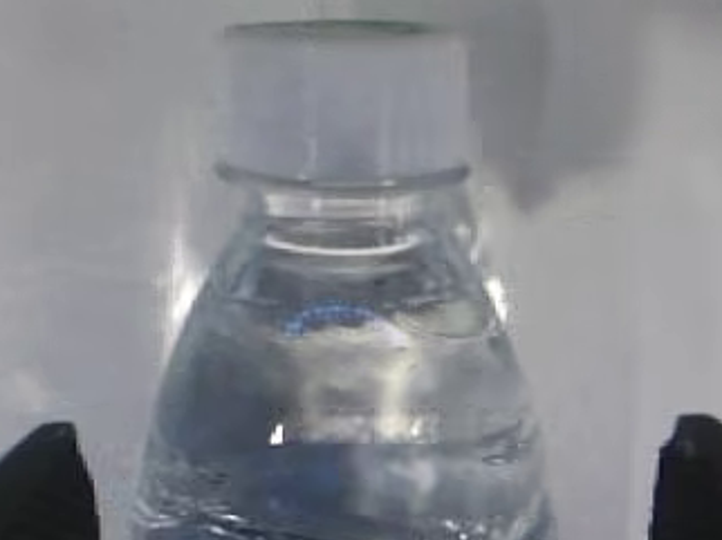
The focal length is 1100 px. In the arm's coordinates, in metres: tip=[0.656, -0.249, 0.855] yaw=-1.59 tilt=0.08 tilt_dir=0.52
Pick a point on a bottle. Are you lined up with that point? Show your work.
Bottle: pixel (341, 487)
Going straight down, the gripper lands at: (370, 388)
Offset right in the image ≈ -0.003 m
Offset up in the image ≈ -0.011 m
Image right, in the arm's axes = (cos(yaw), sin(yaw)) = (cos(-1.59), sin(-1.59)) = (-0.019, -1.000)
Image up, in the arm's axes = (-sin(yaw), cos(yaw)) = (1.000, -0.019)
Move = offset right · image right + offset up · image up = -0.003 · (-0.019, -1.000) + (-0.011) · (1.000, -0.019) = (-0.011, 0.003) m
Goal = tip + move = (0.656, -0.249) + (-0.011, 0.003) = (0.645, -0.246) m
Distance to move = √((-0.011)² + 0.003²) = 0.011 m
Lined up (within 0.02 m)? 0.011 < 0.02, so yes
